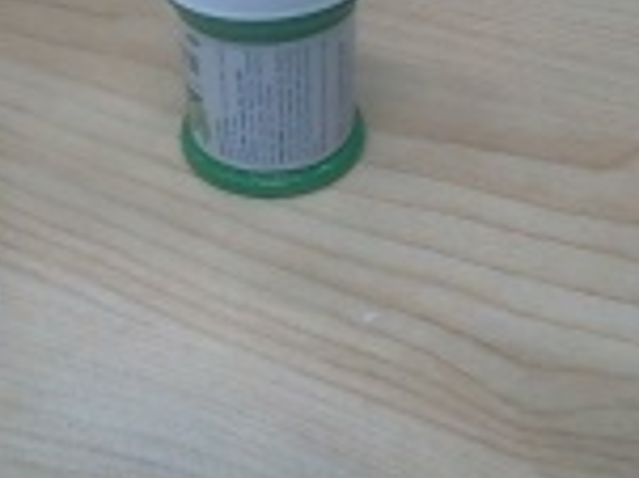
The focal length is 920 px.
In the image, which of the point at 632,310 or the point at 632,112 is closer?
the point at 632,310

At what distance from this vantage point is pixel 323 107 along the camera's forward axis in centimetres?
17.7

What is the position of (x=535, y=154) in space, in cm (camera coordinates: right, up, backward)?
(4.5, 1.8, -19.6)

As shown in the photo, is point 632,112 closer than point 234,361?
No

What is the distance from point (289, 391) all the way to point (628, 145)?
0.307 feet

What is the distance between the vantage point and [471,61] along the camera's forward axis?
0.22 meters

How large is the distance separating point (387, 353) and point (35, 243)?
0.233ft

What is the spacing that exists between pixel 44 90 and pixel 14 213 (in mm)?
42

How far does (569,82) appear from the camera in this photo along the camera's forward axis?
0.700ft

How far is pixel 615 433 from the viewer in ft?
0.49

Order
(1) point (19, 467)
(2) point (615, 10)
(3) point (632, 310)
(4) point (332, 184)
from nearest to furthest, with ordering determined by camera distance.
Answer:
1. (1) point (19, 467)
2. (3) point (632, 310)
3. (4) point (332, 184)
4. (2) point (615, 10)

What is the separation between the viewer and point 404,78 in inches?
8.45

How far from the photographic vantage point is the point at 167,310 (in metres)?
0.17

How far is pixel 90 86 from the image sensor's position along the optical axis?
0.21m

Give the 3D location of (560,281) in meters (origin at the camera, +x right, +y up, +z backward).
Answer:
(0.043, -0.007, -0.170)

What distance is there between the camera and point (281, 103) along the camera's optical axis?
0.563 ft

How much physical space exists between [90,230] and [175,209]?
1.7 centimetres
